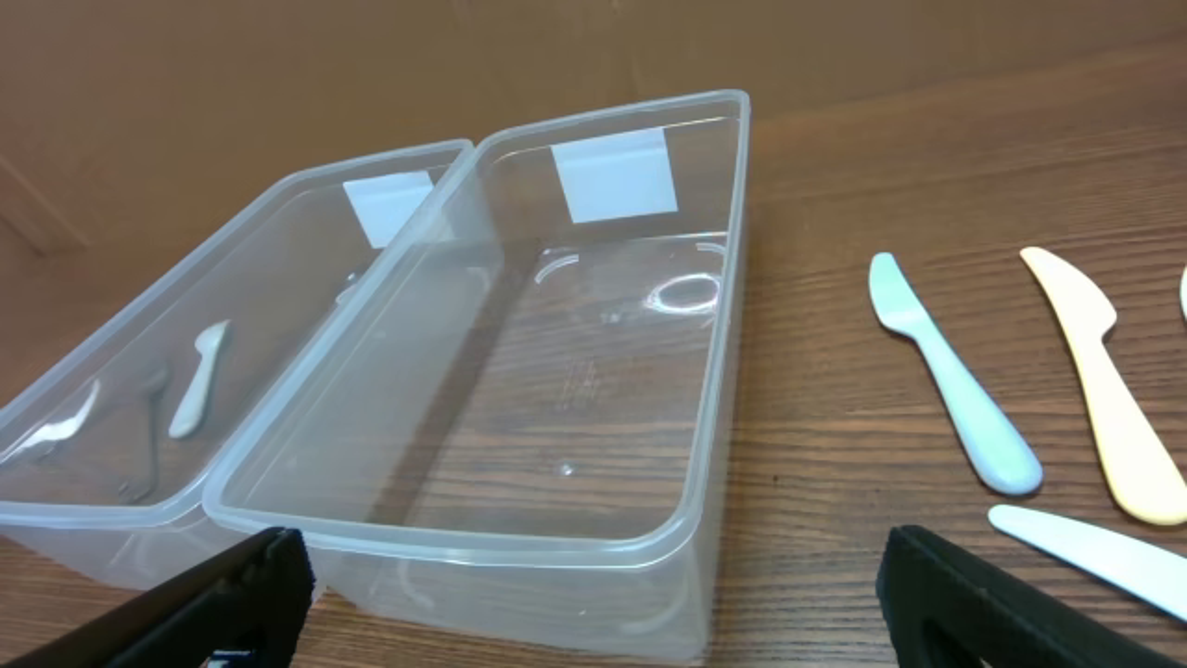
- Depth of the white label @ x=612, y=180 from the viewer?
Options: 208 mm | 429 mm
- 429 mm
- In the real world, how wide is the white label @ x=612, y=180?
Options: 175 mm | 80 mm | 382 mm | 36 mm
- 80 mm
